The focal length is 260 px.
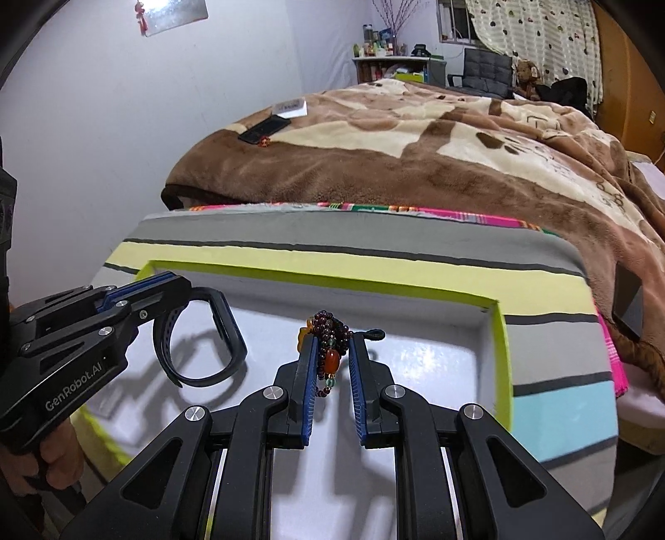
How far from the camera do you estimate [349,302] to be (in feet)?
0.52

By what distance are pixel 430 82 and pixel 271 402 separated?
2.31 m

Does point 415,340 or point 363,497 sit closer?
point 363,497

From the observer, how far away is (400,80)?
3.526 feet

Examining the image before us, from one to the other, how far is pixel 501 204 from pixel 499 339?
0.33 m

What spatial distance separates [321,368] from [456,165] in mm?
468

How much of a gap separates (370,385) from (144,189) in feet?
4.97

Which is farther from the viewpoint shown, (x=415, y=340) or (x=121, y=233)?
(x=121, y=233)

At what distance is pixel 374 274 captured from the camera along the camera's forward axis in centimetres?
18.9

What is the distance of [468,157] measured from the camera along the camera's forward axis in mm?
446

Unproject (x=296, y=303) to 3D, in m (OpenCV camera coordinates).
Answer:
(-0.023, 0.017, 0.171)

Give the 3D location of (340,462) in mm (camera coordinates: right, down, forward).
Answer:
(5, 95, 108)

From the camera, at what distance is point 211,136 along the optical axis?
2.100 ft

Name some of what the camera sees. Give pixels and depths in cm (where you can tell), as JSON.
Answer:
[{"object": "white tray", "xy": [497, 332], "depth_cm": 11.6}, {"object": "bunched bead bracelet", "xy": [328, 332]}, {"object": "smooth black wristband", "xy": [200, 337], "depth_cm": 17.2}]

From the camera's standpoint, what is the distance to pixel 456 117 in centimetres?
59.0

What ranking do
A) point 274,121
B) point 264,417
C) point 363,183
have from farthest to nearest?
point 274,121
point 363,183
point 264,417

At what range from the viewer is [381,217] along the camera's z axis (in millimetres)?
227

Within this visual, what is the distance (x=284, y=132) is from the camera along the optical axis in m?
0.64
